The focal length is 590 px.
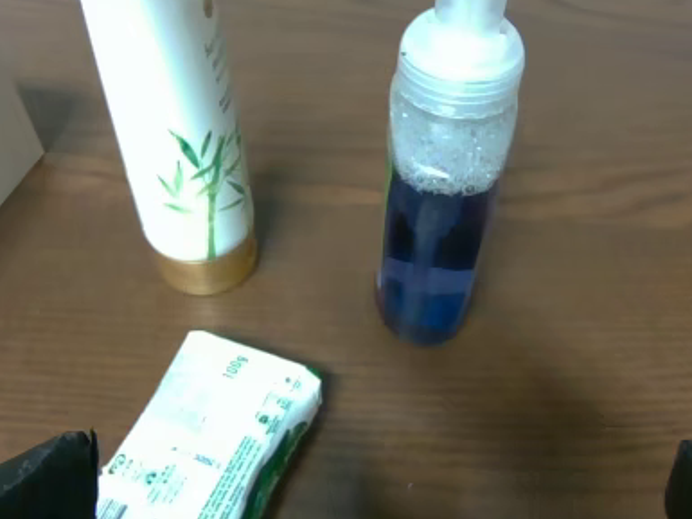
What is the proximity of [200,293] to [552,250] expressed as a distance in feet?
0.58

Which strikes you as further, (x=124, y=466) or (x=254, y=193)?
(x=254, y=193)

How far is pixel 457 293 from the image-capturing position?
0.773ft

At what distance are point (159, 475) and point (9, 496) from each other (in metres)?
0.12

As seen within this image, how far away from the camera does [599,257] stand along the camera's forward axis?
29.4cm

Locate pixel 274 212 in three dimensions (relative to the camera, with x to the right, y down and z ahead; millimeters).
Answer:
(-37, -25, 312)

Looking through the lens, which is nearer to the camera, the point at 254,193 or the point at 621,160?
the point at 254,193

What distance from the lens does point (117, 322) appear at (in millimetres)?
263

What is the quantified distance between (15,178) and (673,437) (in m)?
0.35

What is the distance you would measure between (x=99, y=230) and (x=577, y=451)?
0.25m

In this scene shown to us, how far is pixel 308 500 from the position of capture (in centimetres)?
21.2

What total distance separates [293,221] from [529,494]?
17.3 centimetres

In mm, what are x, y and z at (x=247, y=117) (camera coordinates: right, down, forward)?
(-61, -88, 369)

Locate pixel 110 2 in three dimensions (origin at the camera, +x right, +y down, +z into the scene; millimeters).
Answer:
(-67, -74, 172)

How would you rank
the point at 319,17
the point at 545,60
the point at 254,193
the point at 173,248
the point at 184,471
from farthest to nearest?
the point at 319,17 > the point at 545,60 > the point at 254,193 > the point at 173,248 > the point at 184,471

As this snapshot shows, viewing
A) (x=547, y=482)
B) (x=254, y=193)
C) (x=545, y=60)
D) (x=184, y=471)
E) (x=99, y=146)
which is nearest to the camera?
(x=184, y=471)

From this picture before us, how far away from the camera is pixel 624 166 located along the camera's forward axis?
0.35m

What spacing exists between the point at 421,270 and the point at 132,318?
0.435ft

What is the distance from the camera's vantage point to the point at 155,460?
0.626ft

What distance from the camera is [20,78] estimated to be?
15.39 inches

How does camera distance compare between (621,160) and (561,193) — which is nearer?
(561,193)

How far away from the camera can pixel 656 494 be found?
0.21 meters

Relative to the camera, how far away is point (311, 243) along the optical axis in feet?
0.98
